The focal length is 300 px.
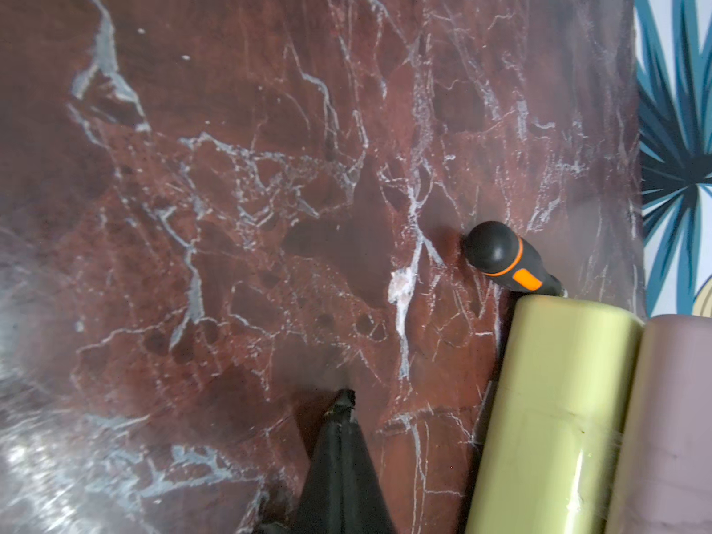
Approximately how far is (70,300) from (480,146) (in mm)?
250

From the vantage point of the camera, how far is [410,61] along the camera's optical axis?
18.5 cm

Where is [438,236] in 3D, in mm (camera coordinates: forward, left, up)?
(206, -55, 20)

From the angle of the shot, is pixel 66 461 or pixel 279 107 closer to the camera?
pixel 66 461

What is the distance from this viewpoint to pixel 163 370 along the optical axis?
0.115m

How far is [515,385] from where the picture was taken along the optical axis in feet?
0.729

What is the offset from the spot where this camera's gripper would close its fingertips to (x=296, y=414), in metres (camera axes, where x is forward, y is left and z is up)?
(0.054, 0.025, -0.020)

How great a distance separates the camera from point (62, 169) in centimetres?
9.7

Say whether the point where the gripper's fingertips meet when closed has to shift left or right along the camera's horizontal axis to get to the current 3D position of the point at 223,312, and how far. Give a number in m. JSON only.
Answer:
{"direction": "left", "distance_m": 0.053}

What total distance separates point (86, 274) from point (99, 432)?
54 millimetres

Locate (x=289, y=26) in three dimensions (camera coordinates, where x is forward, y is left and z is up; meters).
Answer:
(0.140, 0.032, 0.107)

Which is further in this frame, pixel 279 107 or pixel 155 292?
pixel 279 107

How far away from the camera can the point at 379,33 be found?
0.171 metres

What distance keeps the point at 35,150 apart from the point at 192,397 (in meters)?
0.100

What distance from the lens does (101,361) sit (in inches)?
4.10

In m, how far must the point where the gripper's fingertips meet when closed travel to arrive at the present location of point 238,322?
0.066

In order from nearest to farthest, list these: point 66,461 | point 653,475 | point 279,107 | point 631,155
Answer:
point 66,461 < point 279,107 < point 653,475 < point 631,155

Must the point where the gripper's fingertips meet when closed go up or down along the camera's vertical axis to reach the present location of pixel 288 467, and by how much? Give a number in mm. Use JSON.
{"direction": "down", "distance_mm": 43}

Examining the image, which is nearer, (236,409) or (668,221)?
(236,409)

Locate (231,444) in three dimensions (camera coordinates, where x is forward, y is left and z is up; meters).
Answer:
(0.130, 0.056, -0.074)

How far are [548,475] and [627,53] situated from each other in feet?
1.533

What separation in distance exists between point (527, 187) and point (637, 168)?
0.942 ft

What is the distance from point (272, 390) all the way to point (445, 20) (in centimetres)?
23.8

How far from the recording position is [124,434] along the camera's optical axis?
0.108 metres

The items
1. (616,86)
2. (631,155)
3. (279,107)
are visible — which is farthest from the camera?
(631,155)

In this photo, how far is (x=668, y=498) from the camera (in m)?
0.154

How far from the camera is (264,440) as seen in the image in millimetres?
140
